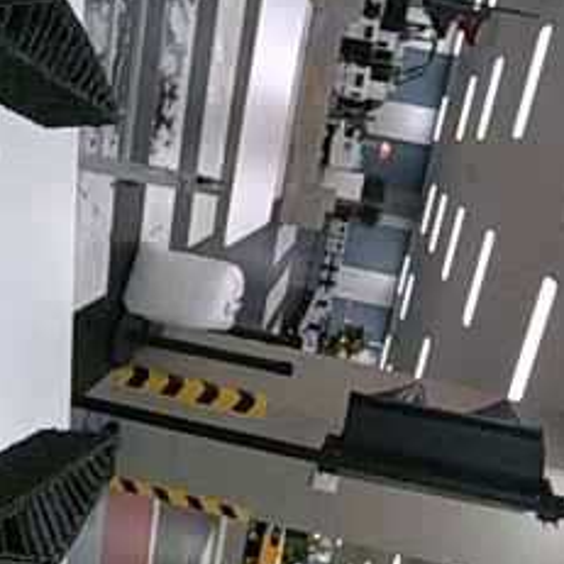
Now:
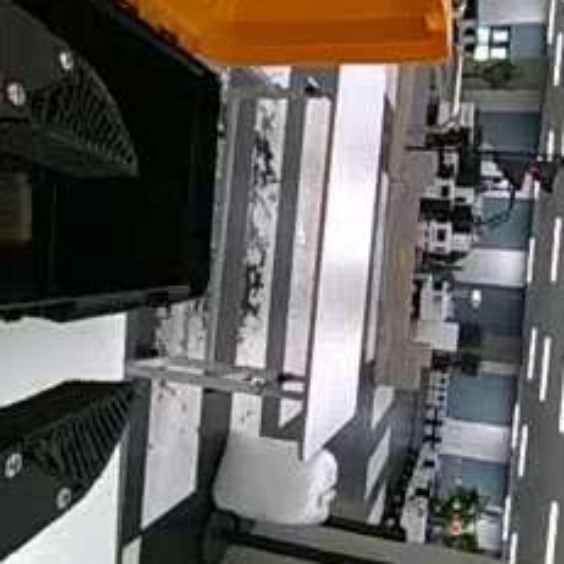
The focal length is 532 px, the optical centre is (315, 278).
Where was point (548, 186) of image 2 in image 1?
[470, 39]
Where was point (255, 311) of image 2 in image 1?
[168, 124]
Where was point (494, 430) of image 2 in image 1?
[384, 278]
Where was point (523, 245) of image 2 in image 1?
[436, 102]
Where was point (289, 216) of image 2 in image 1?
[208, 22]
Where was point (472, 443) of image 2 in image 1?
[363, 288]
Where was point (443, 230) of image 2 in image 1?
[361, 75]
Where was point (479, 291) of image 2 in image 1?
[388, 144]
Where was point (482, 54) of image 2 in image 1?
out of view
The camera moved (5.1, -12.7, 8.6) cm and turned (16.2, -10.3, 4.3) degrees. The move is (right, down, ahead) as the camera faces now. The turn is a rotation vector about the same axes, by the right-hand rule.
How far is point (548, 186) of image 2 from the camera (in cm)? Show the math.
Match in image 1: (470, 39)
Lens distortion: small
Corrected for the turn = (470, 39) rotated by (-16.2, 10.3, -4.3) degrees = (549, 180)
Shift in y = 180 - 186 = -6 px, too small to triangulate
Depth ≈ 627.2 cm
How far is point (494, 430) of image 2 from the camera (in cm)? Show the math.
Match in image 1: (384, 278)
Lens distortion: small
Corrected for the turn = (384, 278) rotated by (-16.2, 10.3, -4.3) degrees = (496, 427)
Shift in y = 427 - 430 = -3 px, too small to triangulate
Depth ≈ 1220.8 cm
